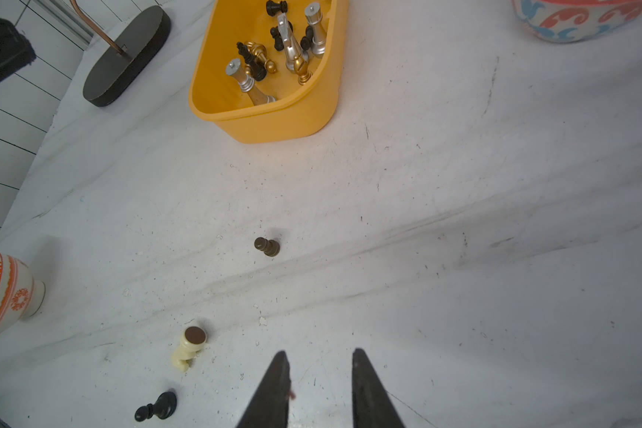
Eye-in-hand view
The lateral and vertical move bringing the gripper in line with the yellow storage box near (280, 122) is four centimetres left and six centimetres up.
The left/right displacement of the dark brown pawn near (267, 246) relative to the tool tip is five centimetres left.
